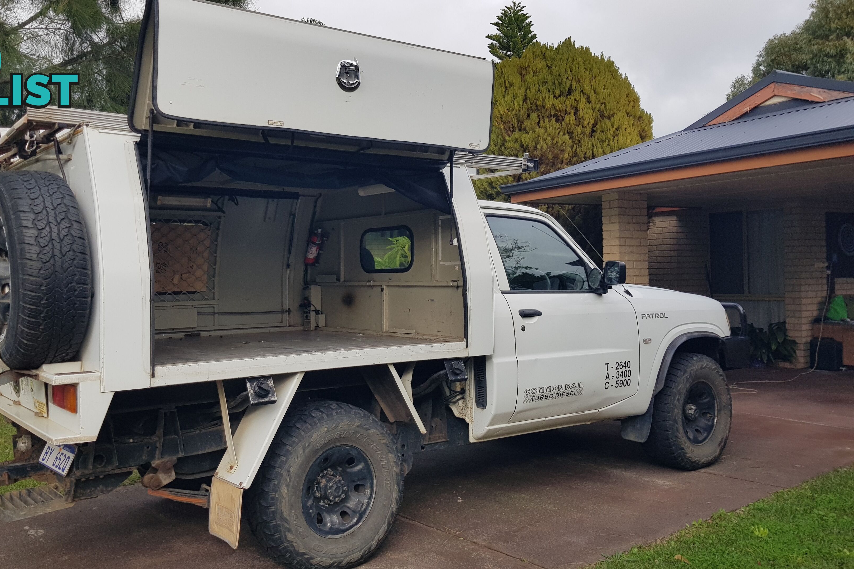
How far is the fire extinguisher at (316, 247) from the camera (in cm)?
662.9
